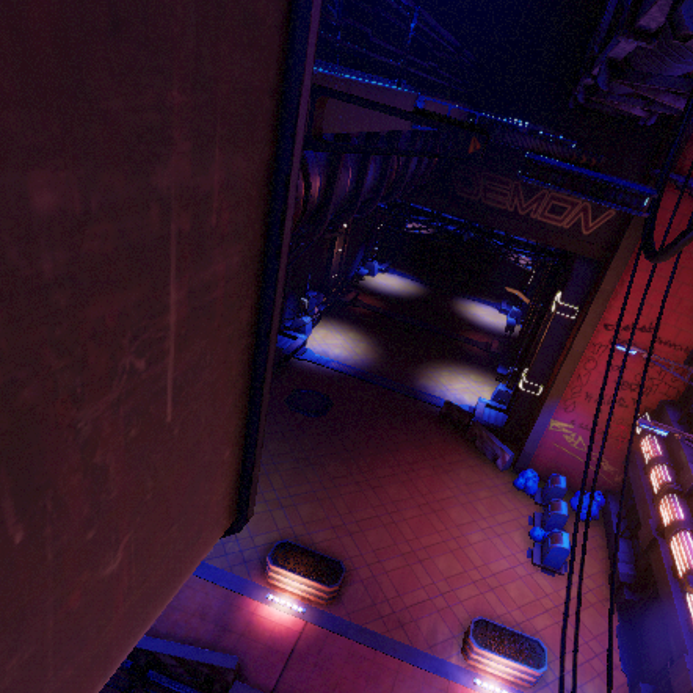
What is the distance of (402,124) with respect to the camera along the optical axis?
9892 millimetres

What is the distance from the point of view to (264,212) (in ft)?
6.45

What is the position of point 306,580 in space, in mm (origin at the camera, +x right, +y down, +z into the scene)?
(-1078, 6672, 13822)

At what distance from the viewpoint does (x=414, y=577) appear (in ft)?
50.4

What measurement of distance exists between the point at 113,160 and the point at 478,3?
20.4 m

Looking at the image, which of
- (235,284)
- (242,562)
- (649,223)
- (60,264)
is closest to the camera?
(60,264)

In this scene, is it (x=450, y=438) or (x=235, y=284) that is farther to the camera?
(x=450, y=438)

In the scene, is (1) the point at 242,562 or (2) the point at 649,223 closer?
(2) the point at 649,223

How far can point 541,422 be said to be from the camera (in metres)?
19.7

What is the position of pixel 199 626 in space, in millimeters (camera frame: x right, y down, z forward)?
(-3784, 7394, 13025)

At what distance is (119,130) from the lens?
1212 mm

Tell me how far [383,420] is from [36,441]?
21861mm

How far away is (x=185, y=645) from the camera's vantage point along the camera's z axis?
38.4ft

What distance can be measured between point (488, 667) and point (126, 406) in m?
15.0

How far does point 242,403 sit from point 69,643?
1071mm

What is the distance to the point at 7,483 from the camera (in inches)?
47.4

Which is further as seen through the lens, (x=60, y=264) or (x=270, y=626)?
(x=270, y=626)

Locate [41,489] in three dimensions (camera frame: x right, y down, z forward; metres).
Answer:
(-0.75, 0.37, 1.31)

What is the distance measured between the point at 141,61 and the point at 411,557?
1693 centimetres

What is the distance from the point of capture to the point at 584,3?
16552 mm

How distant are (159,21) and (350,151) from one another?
6.51 feet

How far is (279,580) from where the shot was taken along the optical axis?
14.2 metres

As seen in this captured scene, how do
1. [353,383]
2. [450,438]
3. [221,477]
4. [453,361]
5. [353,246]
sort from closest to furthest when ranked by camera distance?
1. [221,477]
2. [450,438]
3. [353,383]
4. [453,361]
5. [353,246]
